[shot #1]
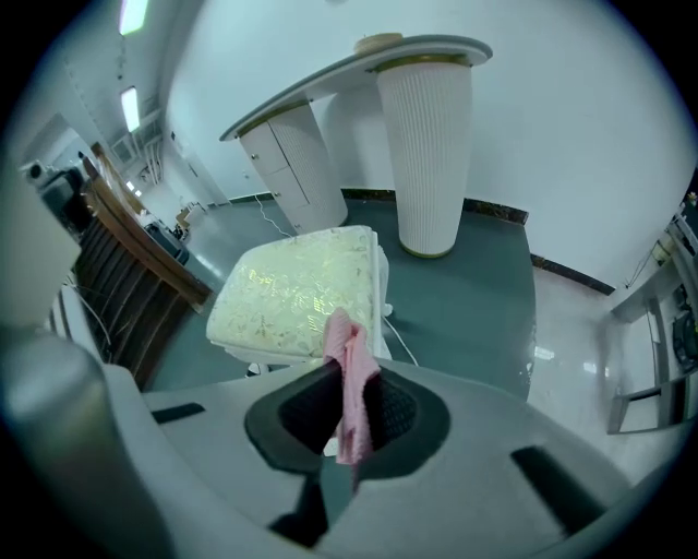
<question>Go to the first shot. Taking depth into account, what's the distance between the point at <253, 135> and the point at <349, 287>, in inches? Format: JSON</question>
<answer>{"result_in": 32.6}</answer>
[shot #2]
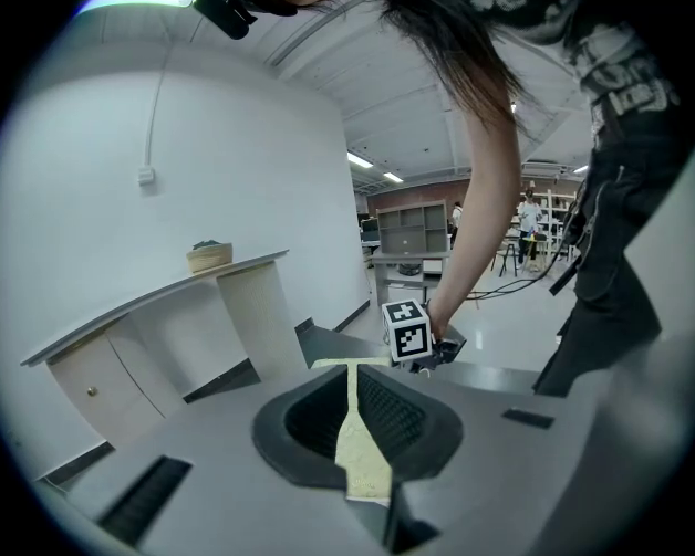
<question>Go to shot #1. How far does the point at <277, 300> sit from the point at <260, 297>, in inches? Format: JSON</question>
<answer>{"result_in": 1.8}</answer>
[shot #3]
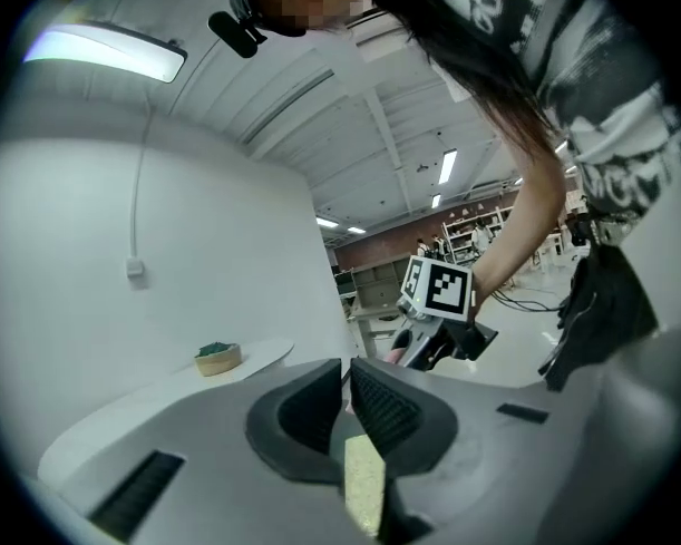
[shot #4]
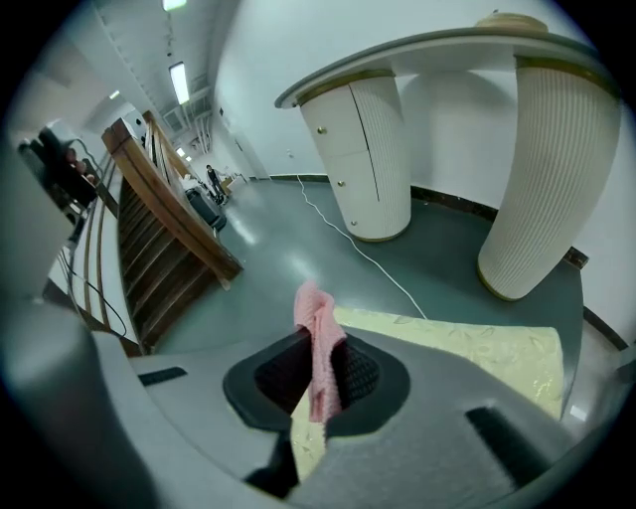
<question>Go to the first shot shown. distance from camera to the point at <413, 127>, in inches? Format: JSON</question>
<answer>{"result_in": 13.8}</answer>
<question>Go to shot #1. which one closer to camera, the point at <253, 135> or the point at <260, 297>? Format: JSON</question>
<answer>{"result": "point at <260, 297>"}</answer>
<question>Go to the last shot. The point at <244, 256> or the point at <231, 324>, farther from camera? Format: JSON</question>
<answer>{"result": "point at <244, 256>"}</answer>
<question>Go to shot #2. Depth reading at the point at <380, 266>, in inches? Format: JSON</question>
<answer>{"result_in": 88.5}</answer>
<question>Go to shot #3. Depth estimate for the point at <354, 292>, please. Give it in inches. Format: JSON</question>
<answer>{"result_in": 170.5}</answer>
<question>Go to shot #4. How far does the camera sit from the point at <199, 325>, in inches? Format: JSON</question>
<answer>{"result_in": 33.3}</answer>
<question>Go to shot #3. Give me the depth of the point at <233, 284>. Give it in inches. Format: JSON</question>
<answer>{"result_in": 42.1}</answer>
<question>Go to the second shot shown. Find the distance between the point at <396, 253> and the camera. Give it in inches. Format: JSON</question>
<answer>{"result_in": 85.1}</answer>
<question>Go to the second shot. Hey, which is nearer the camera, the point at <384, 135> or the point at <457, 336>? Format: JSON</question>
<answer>{"result": "point at <457, 336>"}</answer>
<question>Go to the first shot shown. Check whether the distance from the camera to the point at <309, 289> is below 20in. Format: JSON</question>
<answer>{"result": true}</answer>
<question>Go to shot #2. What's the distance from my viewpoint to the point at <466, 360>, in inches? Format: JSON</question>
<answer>{"result_in": 43.2}</answer>
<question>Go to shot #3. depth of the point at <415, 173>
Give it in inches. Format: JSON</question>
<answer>{"result_in": 114.0}</answer>
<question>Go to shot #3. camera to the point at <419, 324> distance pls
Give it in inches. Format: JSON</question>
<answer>{"result_in": 8.4}</answer>
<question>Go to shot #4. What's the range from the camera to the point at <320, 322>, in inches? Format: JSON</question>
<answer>{"result_in": 3.9}</answer>
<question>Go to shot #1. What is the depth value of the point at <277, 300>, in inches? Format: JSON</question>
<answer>{"result_in": 9.8}</answer>
